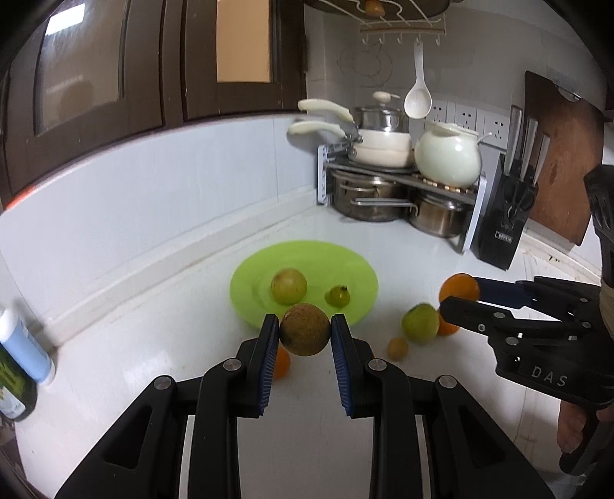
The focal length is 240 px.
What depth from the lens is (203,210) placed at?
414mm

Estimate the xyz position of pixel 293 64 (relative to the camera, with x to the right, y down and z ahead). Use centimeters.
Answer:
(-3.0, -52.4, 47.2)

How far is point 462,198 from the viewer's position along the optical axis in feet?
1.23

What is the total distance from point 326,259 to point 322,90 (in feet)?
1.54

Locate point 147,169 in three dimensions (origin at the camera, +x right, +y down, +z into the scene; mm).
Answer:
(-255, -147, 299)

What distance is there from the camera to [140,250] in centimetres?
34.0

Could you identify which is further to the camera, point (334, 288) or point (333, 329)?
point (334, 288)

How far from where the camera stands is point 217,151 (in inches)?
15.19

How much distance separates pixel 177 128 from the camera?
35.6 cm

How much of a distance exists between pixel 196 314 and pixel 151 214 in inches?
7.39

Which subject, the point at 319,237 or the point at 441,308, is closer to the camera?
the point at 441,308

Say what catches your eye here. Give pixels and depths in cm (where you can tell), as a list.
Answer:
- green plate (246, 284): 35.0 cm
- round brown fruit (304, 329): 11.3 cm
- small brown fruit (397, 348): 24.1 cm
- green apple (420, 323): 24.6 cm
- pot rack (398, 176): 45.6 cm
- black knife block (507, 215)

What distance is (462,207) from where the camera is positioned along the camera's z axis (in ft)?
1.42

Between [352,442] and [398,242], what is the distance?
0.40m

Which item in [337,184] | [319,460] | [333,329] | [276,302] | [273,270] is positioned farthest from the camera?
[337,184]

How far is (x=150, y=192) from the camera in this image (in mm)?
319

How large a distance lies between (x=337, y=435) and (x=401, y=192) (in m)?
0.52

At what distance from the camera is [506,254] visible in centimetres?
36.4
